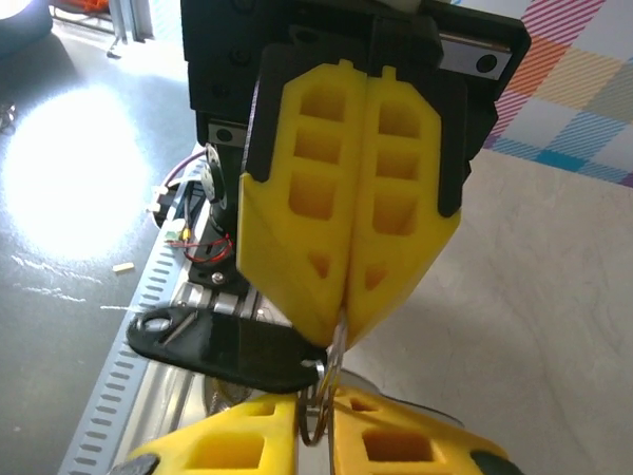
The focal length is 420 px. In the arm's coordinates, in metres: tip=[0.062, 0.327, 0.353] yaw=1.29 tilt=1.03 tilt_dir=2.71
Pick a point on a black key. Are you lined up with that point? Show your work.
Black key: pixel (263, 356)
Where the gripper would land if lowered vertically: (312, 411)
Gap right in the image ≈ -0.012 m
Gap up in the image ≈ 0.010 m
Image right, in the arm's axes = (cos(yaw), sin(yaw)) = (cos(1.29), sin(1.29)) = (0.277, 0.961)
Image up, in the arm's axes = (-sin(yaw), cos(yaw)) = (-0.961, 0.277)
Move = gap right · image right + gap up · image up = -0.012 · (0.277, 0.961) + 0.010 · (-0.961, 0.277) = (-0.013, -0.009) m
New position = tip + move = (0.062, 0.327) + (-0.013, -0.009) = (0.049, 0.318) m
Length of the move = √((-0.013)² + (-0.009)²) = 0.016 m
Lined up (within 0.02 m)? 0.016 < 0.02, so yes
